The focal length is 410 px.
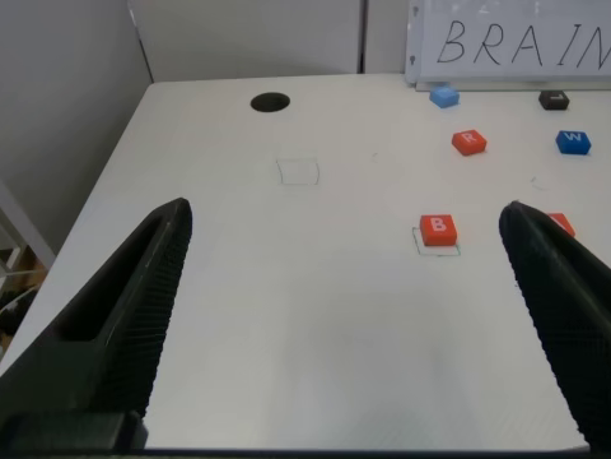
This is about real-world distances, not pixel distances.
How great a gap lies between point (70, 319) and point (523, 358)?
33.0 centimetres

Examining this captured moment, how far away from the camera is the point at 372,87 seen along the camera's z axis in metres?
0.629

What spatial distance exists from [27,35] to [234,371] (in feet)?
1.500

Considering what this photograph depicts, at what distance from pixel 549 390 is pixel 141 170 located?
0.472 meters

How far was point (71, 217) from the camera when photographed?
57.8 centimetres

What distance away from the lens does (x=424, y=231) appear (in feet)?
1.309

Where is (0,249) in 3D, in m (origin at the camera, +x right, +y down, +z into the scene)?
(-0.977, 0.063, 1.319)

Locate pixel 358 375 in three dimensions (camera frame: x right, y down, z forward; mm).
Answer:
(40, 111, 312)

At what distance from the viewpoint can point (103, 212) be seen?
45.4 cm

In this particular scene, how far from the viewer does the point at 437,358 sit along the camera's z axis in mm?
319

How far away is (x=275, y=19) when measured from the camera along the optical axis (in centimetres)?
60.9

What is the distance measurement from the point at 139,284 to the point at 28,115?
1.697 feet

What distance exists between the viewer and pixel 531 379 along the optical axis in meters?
0.305

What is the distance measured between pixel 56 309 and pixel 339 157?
13.33 inches

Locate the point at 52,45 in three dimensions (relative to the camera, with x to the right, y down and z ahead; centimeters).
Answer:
(-31.6, -23.0, 51.2)

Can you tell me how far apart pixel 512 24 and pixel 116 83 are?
23.56 inches

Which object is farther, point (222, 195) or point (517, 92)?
point (517, 92)

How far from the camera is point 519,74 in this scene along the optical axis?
60.3 centimetres

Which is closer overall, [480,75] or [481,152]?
[481,152]

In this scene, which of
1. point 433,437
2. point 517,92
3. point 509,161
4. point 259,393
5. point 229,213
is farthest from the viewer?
point 517,92

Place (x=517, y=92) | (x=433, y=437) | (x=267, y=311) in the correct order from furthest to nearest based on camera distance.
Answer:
(x=517, y=92), (x=267, y=311), (x=433, y=437)

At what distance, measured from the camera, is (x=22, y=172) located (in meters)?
0.489

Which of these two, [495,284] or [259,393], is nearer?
[259,393]
